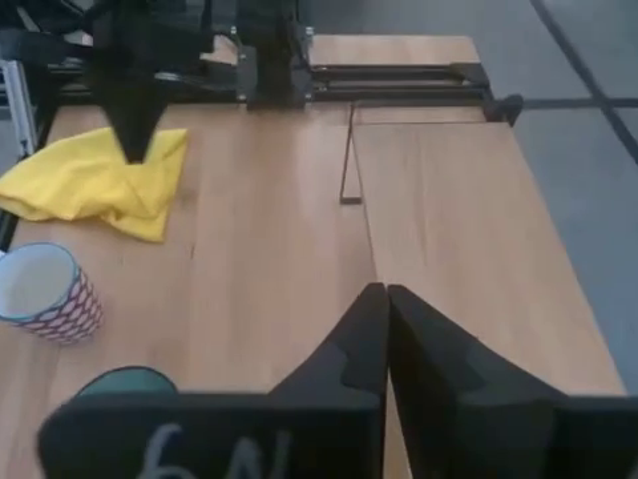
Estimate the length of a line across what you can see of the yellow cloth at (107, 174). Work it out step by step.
True span ≈ 21.0 cm
Edges: (24, 160), (176, 186)
Apparent span = √((176 − 24)² + (186 − 160)²) = 154 px
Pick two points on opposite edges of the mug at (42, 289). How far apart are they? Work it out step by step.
True span ≈ 8.7 cm
Edges: (26, 330), (61, 246)
Apparent span = √((61 − 26)² + (330 − 246)²) = 91 px
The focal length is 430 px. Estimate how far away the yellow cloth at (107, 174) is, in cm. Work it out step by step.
Depth = focal length × true span / apparent span = 430 × 21.0 / 154 = 58.6 cm
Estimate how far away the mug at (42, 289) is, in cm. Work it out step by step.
Depth = focal length × true span / apparent span = 430 × 8.7 / 91 = 41.1 cm
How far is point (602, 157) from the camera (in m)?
2.14
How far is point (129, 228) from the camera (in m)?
0.56
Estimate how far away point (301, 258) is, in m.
0.58
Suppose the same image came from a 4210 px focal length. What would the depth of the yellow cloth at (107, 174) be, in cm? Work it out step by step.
Depth = focal length × true span / apparent span = 4210 × 21.0 / 154 = 574.1 cm
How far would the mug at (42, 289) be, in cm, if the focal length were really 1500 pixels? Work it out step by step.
Depth = focal length × true span / apparent span = 1500 × 8.7 / 91 = 143.4 cm
